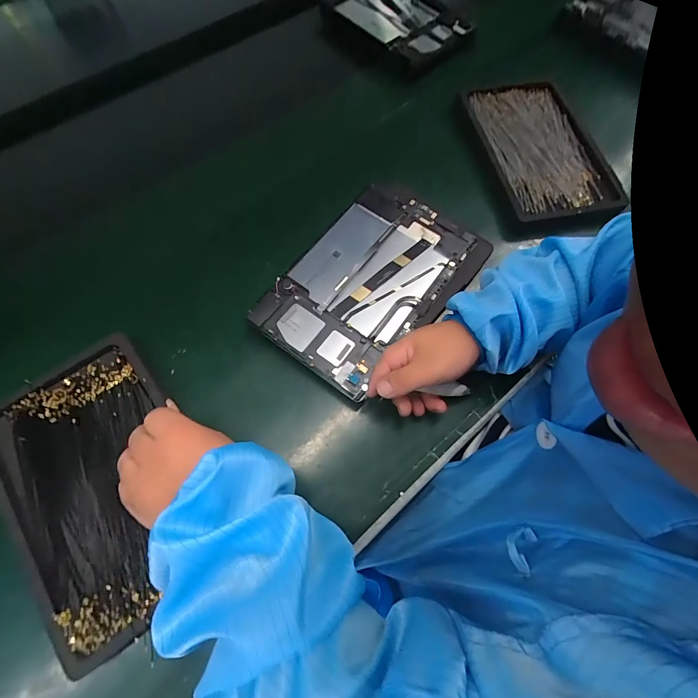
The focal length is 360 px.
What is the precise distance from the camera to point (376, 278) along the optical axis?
394mm

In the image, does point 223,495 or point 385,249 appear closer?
point 223,495

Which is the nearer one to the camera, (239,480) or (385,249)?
(239,480)

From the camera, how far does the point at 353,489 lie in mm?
342

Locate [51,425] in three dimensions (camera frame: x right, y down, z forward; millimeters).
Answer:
(-273, 70, 330)

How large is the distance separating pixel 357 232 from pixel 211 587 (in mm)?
354

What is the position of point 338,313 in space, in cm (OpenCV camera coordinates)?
(-1.1, -3.7, 37.9)

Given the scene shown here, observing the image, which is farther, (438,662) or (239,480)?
(239,480)

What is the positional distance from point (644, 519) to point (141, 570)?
0.352 m

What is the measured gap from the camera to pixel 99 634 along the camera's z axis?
27.6 cm

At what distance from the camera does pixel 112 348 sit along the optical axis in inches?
14.45

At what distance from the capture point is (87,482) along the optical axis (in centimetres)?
32.4

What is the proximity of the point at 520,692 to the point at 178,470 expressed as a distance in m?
0.209

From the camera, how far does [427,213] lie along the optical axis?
42.9 cm

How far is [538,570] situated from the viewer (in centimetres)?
19.8

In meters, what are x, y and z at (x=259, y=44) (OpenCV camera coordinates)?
(-0.159, -0.538, 0.635)

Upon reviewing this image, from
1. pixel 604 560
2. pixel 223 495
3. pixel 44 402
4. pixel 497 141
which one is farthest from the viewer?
pixel 497 141

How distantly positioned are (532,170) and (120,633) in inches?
25.19

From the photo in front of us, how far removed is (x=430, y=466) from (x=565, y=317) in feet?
0.604

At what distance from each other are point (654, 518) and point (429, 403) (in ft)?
0.651

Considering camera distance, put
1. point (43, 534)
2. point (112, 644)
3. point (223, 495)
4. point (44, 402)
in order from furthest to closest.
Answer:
point (44, 402) > point (43, 534) > point (112, 644) > point (223, 495)

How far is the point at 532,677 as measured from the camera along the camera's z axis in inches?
5.83

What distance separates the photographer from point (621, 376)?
105 mm
